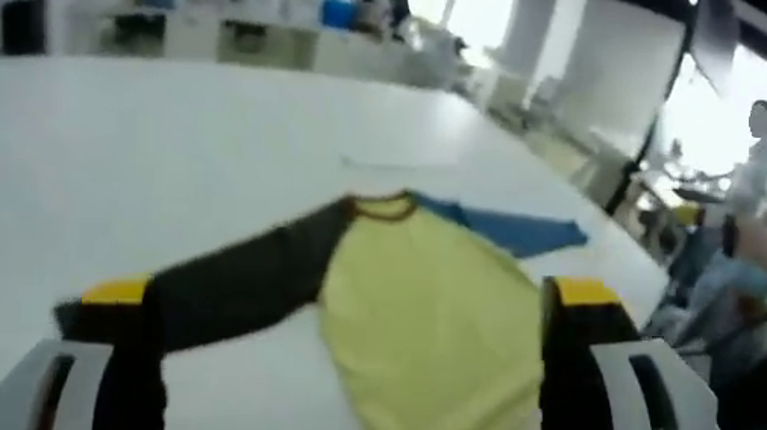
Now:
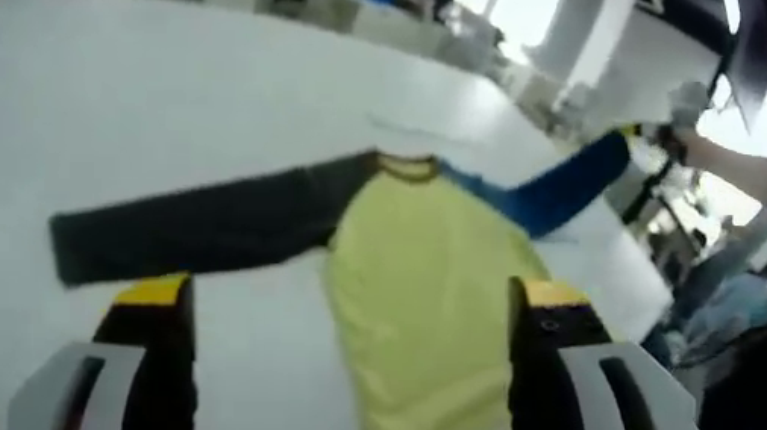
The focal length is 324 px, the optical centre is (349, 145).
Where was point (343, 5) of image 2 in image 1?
[302, 35]
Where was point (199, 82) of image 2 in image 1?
[170, 148]
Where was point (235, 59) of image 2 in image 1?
[202, 117]
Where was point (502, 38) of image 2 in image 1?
[463, 45]
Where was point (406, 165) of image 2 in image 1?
[383, 205]
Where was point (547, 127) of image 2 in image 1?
[520, 126]
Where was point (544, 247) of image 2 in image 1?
[530, 261]
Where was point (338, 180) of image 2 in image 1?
[319, 232]
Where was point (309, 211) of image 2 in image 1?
[295, 268]
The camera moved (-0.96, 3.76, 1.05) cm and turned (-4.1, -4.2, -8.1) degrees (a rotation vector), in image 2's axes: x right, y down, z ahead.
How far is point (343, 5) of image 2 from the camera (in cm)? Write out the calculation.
In image 1: (302, 35)
Lens distortion: too large to triangulate
Depth ≈ 281.7 cm
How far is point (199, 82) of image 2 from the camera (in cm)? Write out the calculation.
In image 1: (170, 148)
Lens distortion: too large to triangulate
Depth ≈ 53.3 cm
